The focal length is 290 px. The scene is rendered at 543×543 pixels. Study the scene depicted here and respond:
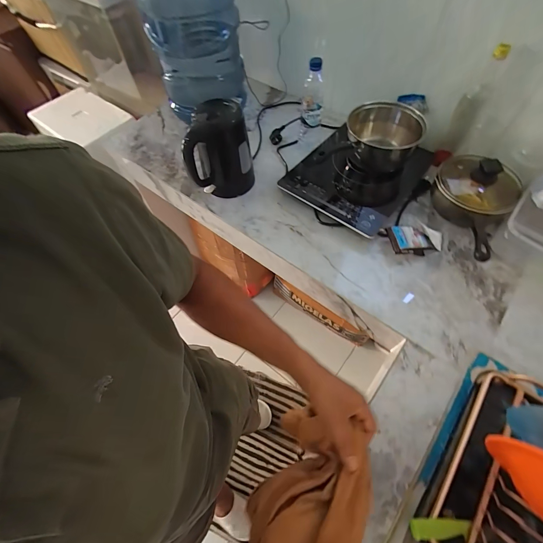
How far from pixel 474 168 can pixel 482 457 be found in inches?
24.20

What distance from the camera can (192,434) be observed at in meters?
0.346

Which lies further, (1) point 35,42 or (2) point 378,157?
(1) point 35,42

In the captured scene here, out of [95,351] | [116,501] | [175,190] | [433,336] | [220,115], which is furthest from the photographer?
[175,190]

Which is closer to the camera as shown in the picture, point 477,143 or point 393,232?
point 393,232

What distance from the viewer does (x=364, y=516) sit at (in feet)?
1.111

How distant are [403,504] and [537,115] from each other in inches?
33.58

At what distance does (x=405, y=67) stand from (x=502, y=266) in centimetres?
88.0

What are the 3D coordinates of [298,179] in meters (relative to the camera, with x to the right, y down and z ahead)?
(0.070, -0.241, 0.756)

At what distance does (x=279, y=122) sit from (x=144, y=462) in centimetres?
93.6

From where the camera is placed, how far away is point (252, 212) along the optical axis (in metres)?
0.753

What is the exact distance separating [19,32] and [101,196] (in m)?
1.435

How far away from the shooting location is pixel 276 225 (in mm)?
739

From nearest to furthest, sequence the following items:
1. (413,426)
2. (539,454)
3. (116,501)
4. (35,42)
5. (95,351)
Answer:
(95,351), (116,501), (539,454), (413,426), (35,42)

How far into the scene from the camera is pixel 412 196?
31.02 inches

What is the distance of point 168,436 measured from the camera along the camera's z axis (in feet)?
0.938

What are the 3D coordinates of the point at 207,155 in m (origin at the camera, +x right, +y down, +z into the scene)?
(-0.149, -0.272, 0.676)

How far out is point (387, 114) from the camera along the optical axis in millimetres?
772

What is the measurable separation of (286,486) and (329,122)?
951mm

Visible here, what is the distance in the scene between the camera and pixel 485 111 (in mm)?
708

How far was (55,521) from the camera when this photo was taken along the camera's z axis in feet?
0.620

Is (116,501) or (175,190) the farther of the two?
(175,190)

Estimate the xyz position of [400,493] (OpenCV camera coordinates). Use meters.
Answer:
(0.209, 0.359, 0.466)
